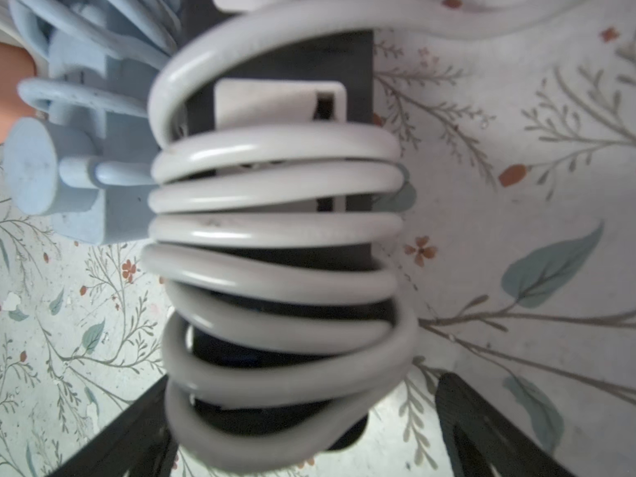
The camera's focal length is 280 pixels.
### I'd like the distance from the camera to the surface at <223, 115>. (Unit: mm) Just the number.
65

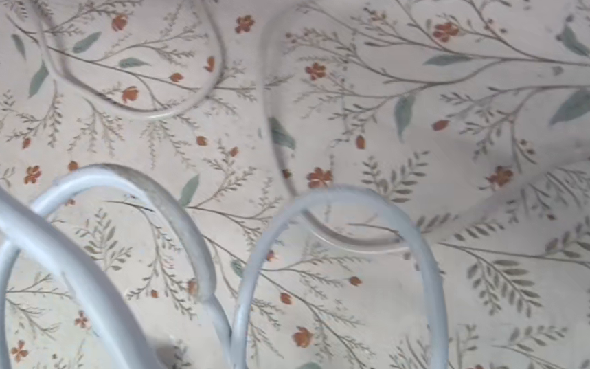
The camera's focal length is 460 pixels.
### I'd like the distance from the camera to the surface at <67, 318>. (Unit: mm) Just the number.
308

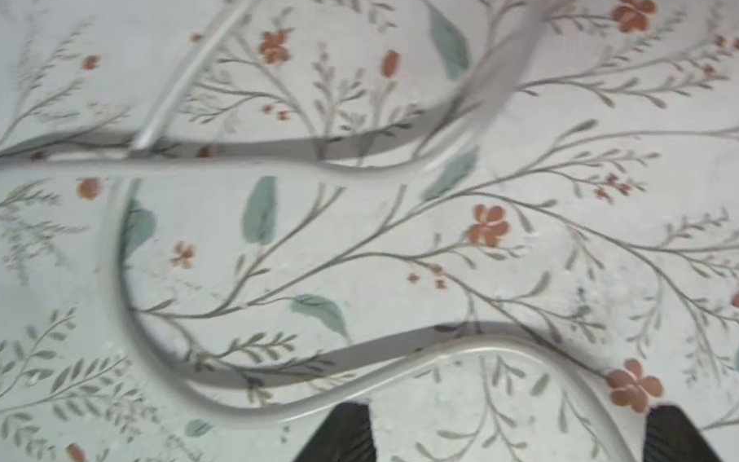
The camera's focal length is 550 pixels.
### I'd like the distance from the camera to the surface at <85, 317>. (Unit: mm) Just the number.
276

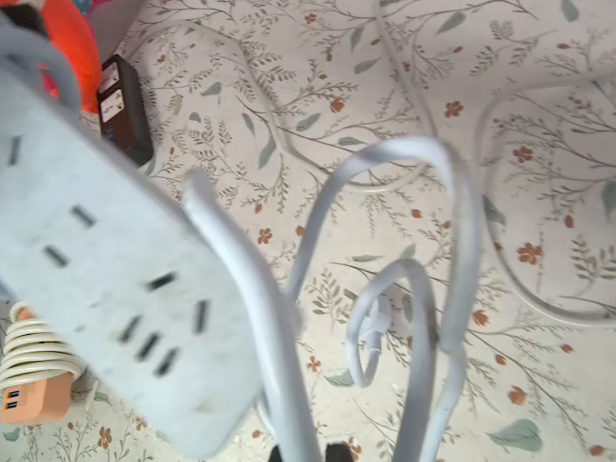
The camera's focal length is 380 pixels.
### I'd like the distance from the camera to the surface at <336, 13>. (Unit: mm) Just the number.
457

